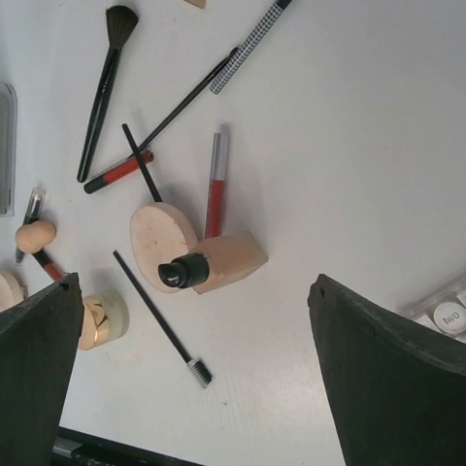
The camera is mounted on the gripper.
Assuming the gripper stays put, which way should the round compact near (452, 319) be moved to align with it? Answer left or right.
left
With the gripper fixed, is moving the small beige bottle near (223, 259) to the right what it would take to align them? (Y/N)
N
Is the direct distance between the lid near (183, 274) and the gripper's fingertips at most 0.08 m? (Y/N)
N
